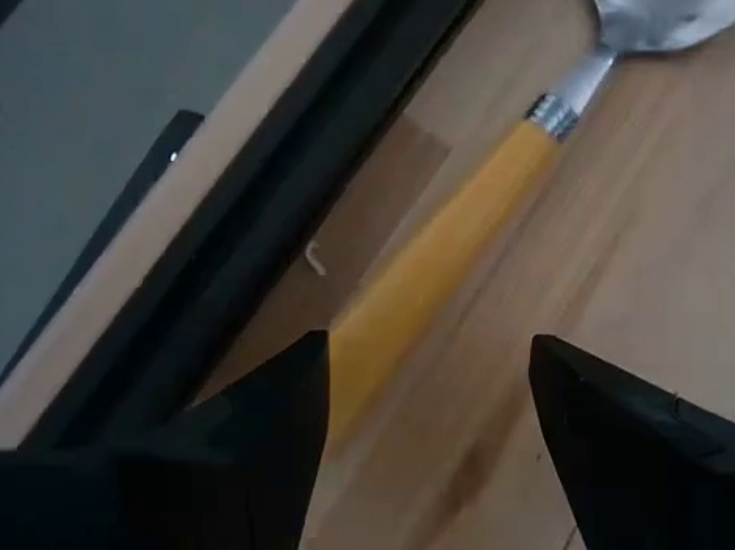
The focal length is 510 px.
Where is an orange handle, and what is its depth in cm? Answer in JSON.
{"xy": [377, 330], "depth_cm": 10.2}
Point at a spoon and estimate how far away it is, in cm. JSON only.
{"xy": [659, 19], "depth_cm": 10.9}
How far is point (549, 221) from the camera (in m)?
0.106
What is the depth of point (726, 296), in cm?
10.4
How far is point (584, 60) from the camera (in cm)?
10.9
